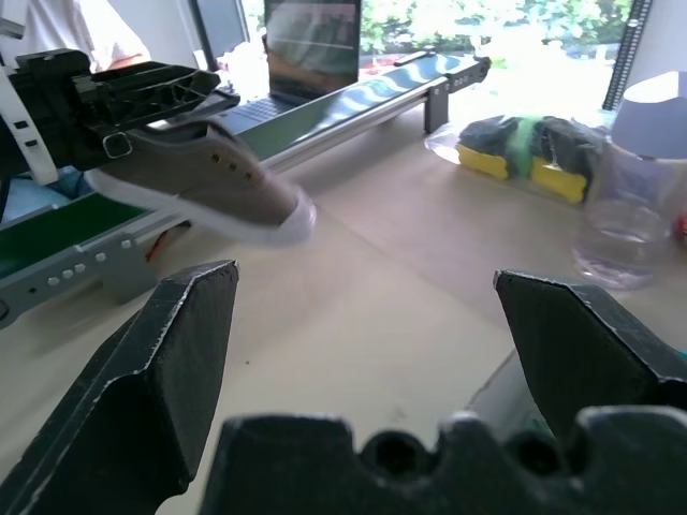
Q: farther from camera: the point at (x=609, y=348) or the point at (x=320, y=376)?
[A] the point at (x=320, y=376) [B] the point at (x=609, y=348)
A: [A]
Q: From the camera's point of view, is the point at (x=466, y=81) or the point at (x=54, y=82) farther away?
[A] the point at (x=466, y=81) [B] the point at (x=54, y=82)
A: [A]
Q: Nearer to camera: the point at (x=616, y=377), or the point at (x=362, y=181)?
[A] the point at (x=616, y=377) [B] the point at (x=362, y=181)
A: [A]
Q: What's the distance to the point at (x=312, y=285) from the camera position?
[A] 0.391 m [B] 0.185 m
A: [A]
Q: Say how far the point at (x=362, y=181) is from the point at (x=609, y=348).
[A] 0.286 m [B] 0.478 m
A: [B]
